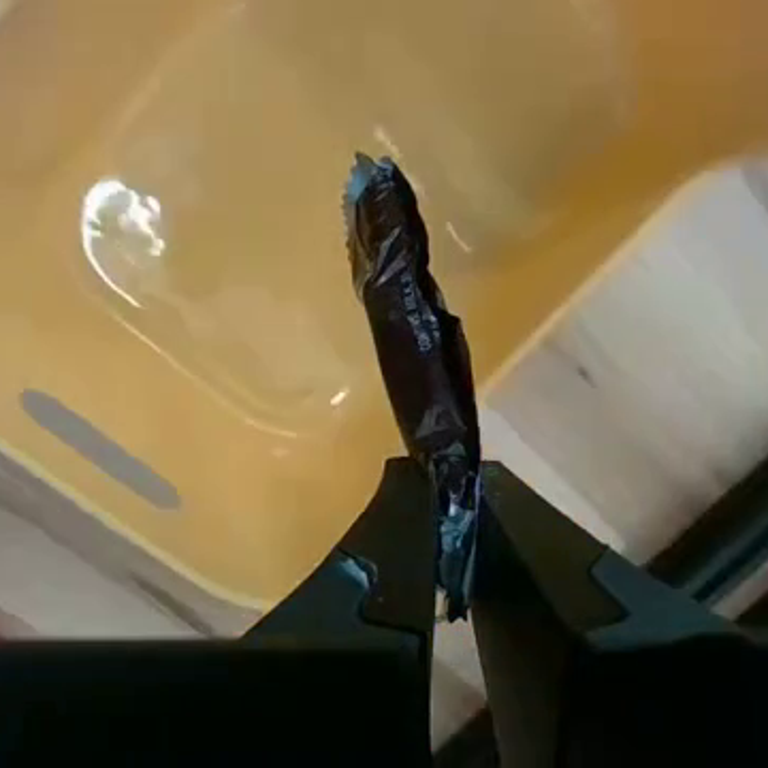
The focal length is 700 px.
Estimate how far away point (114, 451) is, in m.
0.174
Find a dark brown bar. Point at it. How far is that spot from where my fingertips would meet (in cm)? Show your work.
Where the fingertips would meet: at (462, 499), depth ≈ 10.9 cm
Dark brown bar: at (414, 321), depth ≈ 11.0 cm
Forward = object depth - fingertip depth = 11.0 - 10.9 = 0.1 cm
Right of the fingertips ≈ -0.7 cm
Down from the fingertips ≈ -2.8 cm
Distance = √(forward² + right² + down²) = √(0.1² + (-0.7)² + (-2.8)²) = 2.9 cm
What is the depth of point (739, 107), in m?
0.176
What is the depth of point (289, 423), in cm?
23.7
